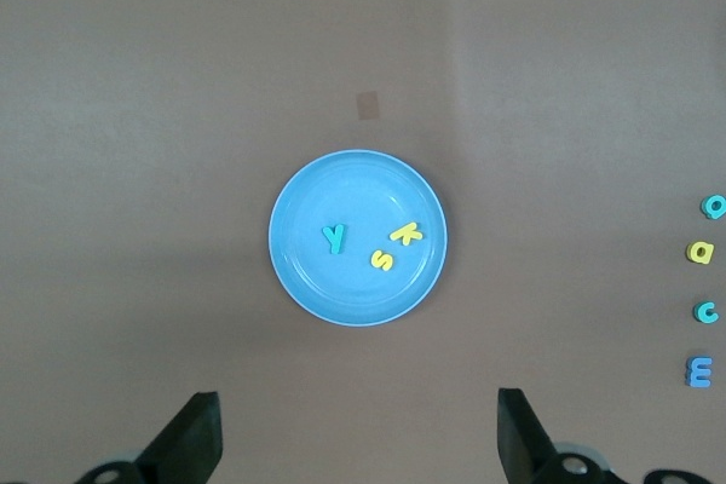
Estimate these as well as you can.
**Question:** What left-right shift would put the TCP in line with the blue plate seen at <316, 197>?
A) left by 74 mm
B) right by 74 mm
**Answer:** A

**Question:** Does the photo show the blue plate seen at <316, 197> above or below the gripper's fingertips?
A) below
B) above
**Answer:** B

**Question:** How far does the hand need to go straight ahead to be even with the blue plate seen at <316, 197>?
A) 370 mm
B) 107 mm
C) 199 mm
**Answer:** A

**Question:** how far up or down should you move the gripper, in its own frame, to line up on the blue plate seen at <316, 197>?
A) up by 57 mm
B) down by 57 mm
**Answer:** A

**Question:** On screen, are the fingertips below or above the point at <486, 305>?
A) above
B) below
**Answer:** B

